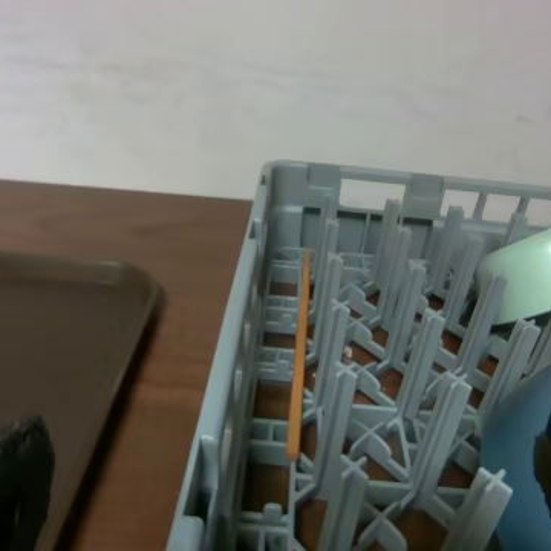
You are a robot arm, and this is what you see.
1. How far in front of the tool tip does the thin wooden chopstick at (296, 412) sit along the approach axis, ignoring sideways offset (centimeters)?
16.2
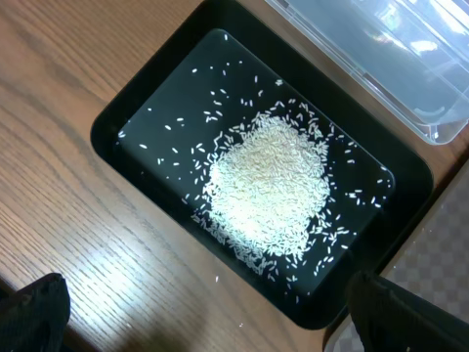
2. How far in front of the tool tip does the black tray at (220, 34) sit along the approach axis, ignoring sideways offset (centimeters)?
28.4
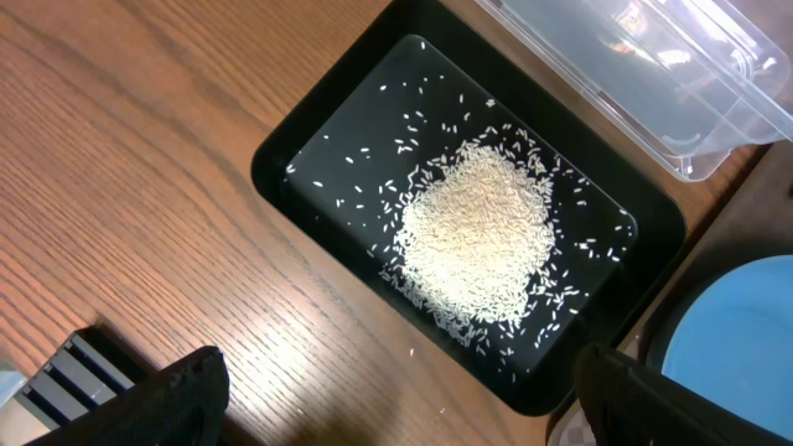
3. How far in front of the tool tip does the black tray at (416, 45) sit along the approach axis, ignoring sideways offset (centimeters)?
28.0
